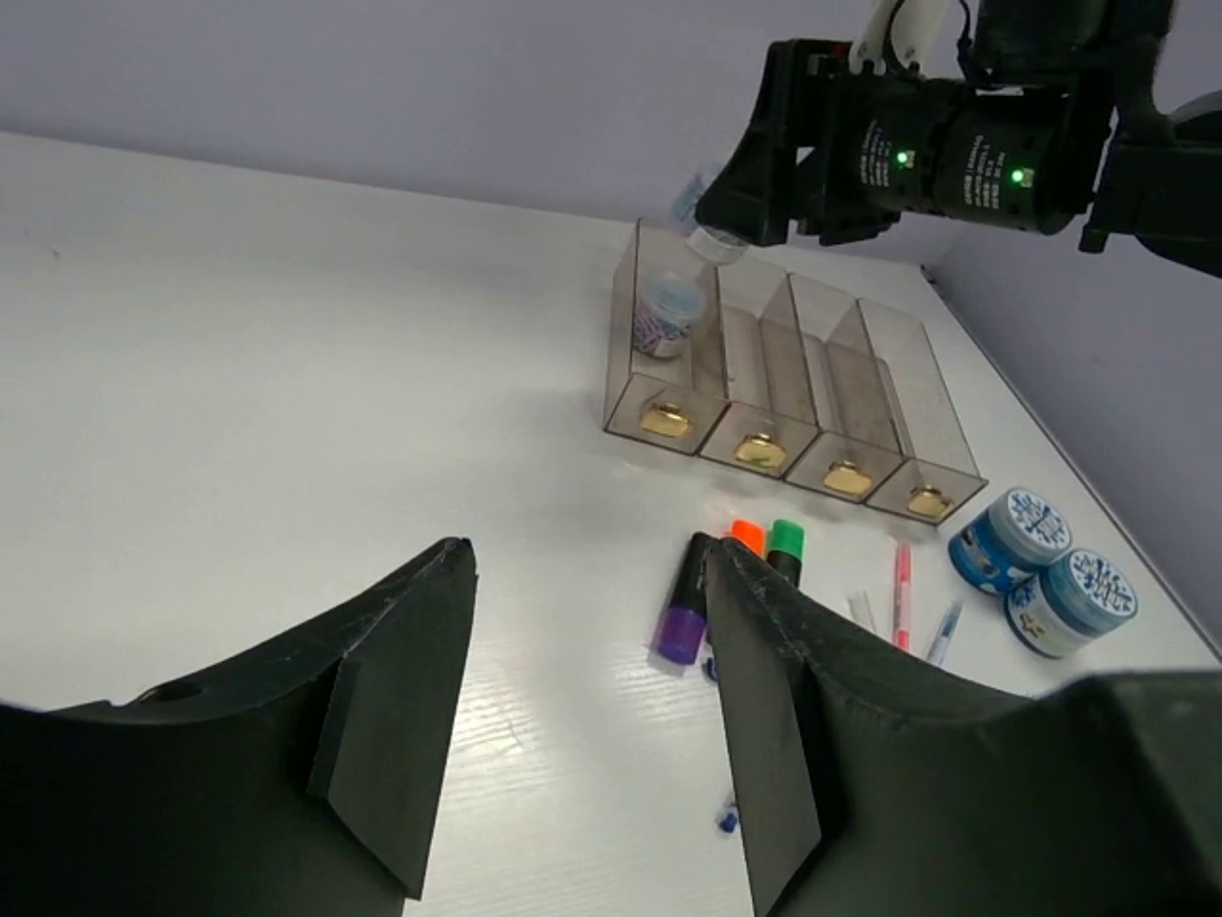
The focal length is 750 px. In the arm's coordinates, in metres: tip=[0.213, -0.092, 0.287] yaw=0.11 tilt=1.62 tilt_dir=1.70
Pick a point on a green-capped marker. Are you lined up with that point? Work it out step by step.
Green-capped marker: at (787, 539)
Spot straight below the gripper: (404, 880)
Gap right in the picture ≈ 0.233 m
Gap up in the picture ≈ 0.241 m
Picture right, in the arm's axes = (cos(yaw), sin(yaw)) = (cos(0.11), sin(0.11)) = (0.994, 0.110)
Picture up, in the arm's axes = (-sin(yaw), cos(yaw)) = (-0.110, 0.994)
Move = gap right · picture right + gap up · picture up = 0.233 · (0.994, 0.110) + 0.241 · (-0.110, 0.994) = (0.205, 0.265) m
Target = tip + move = (0.213, -0.092) + (0.205, 0.265) = (0.418, 0.173) m
Distance to move = √(0.205² + 0.265²) = 0.335 m
Lined up (within 0.02 m)? 0.335 ≥ 0.02, so no
